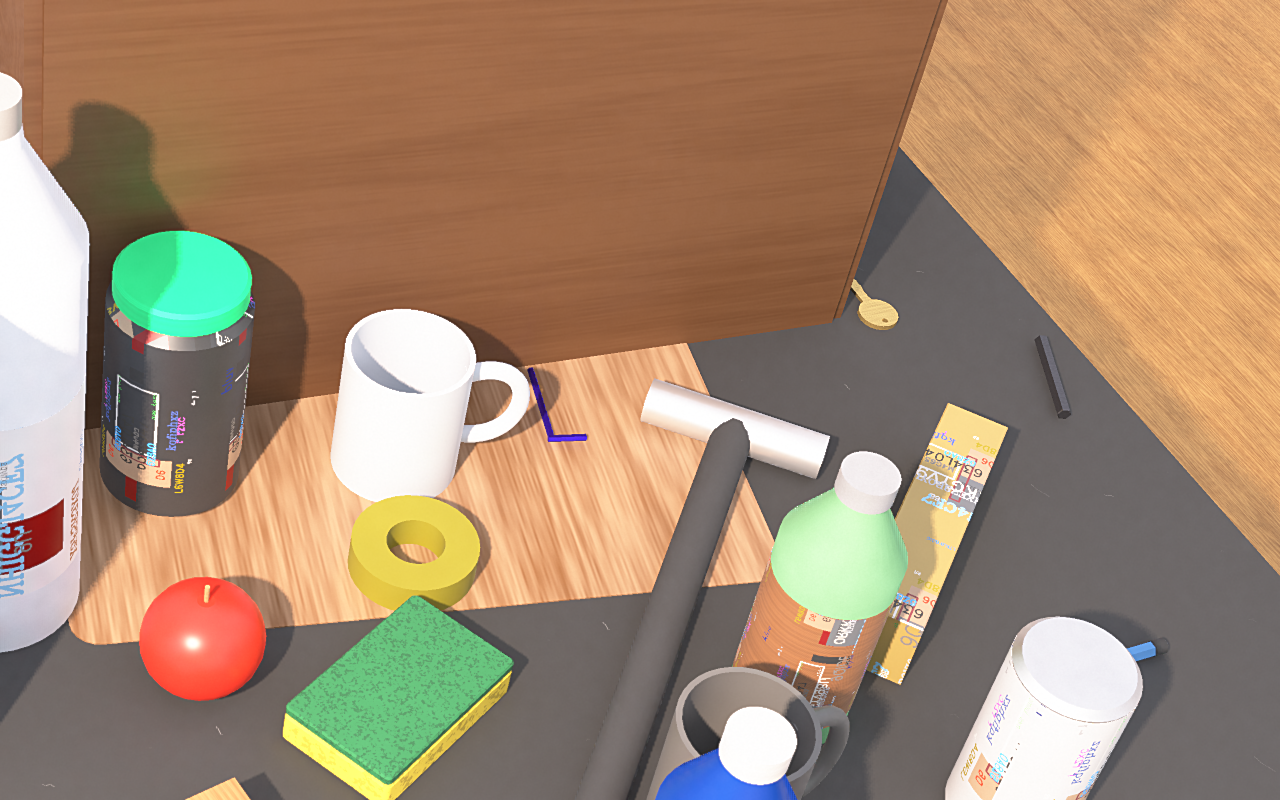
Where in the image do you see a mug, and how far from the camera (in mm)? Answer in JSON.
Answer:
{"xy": [408, 426], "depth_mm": 1161}

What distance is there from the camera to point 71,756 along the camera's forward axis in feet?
3.41

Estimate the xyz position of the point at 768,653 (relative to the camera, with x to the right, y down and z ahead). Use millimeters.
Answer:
(65, 129, 1097)

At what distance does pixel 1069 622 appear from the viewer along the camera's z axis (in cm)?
106.4

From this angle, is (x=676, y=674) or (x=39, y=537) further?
(x=676, y=674)

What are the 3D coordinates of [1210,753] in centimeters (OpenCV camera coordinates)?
(31.4, 19.5, 118.5)

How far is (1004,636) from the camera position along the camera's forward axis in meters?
1.22

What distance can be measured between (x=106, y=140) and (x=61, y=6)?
0.08m

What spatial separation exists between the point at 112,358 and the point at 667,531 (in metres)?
0.33

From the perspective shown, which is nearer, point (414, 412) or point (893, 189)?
point (414, 412)

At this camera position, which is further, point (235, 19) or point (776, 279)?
point (776, 279)

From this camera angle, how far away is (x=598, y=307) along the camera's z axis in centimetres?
129.7

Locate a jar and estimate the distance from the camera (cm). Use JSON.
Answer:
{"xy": [175, 373], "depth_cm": 108.5}

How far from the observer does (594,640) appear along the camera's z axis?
115.9cm

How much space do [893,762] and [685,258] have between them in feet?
1.11

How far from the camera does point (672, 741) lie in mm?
998

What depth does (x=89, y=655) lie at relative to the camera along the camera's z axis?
1.09 meters

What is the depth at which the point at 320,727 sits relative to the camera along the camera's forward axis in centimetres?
105.0

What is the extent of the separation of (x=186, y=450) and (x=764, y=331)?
41.0 cm
